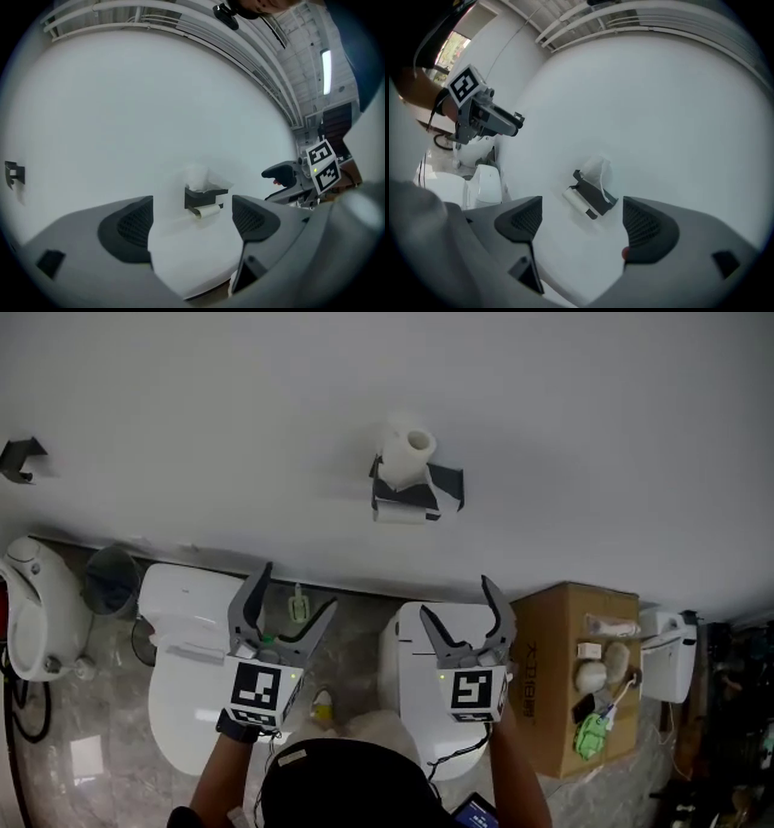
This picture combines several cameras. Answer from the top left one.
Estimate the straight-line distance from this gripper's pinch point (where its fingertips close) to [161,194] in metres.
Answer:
0.27

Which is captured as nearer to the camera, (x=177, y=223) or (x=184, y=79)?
(x=177, y=223)

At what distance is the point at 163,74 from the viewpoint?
411 millimetres

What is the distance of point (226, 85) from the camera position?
0.65 m

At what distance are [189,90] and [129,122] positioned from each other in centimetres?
36.6

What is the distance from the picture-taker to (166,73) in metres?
0.42

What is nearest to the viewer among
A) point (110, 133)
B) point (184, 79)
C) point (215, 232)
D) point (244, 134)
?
point (110, 133)

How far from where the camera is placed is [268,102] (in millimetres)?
1178

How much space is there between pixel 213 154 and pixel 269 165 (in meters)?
0.74

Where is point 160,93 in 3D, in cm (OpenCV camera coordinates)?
(-15.7, -28.8, 38.6)

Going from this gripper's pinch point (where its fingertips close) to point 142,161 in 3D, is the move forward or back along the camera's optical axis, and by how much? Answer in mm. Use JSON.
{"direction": "forward", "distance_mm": 202}

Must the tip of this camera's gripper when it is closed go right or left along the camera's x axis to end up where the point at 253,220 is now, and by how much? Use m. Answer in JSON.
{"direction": "right", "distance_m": 0.034}

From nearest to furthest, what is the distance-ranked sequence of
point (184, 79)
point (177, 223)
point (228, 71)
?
point (177, 223) < point (184, 79) < point (228, 71)

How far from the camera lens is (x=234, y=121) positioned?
58.2 cm

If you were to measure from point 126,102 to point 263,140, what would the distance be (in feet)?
3.55

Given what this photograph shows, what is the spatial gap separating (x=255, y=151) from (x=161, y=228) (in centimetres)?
80.1

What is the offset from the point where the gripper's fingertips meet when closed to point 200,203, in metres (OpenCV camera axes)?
(0.024, 0.163, 0.234)

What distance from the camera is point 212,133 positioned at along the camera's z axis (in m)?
0.48

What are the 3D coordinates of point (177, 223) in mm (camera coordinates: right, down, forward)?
(-65, 306, 326)

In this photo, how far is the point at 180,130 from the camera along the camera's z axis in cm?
39.9

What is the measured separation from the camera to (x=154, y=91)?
37.3 cm

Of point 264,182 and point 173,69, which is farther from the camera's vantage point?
point 264,182

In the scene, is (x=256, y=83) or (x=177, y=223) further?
(x=256, y=83)

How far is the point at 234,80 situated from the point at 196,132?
85.0 cm

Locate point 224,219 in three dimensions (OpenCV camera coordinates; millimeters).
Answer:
(179, 383, 425)

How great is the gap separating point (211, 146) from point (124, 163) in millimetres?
392

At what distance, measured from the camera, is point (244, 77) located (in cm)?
91.0
